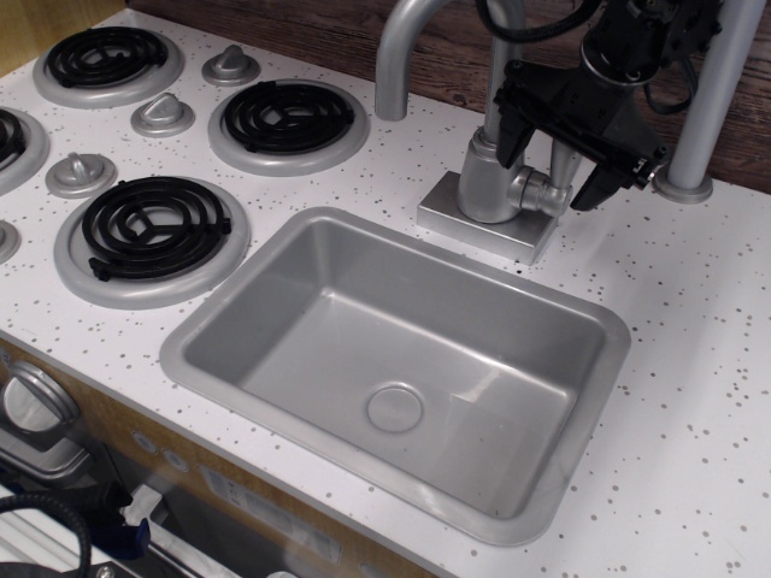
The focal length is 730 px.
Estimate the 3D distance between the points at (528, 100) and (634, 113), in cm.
5.8
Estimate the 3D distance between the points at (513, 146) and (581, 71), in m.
0.07
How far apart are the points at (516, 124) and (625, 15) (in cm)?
9.7
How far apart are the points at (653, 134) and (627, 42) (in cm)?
7.4
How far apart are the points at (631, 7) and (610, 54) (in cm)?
2.8
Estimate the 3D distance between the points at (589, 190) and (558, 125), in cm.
4.3
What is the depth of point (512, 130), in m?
0.43
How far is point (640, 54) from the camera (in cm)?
34.2
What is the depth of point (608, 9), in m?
0.34
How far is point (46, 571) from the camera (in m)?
0.25
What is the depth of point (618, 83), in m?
0.35
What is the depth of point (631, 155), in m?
0.41
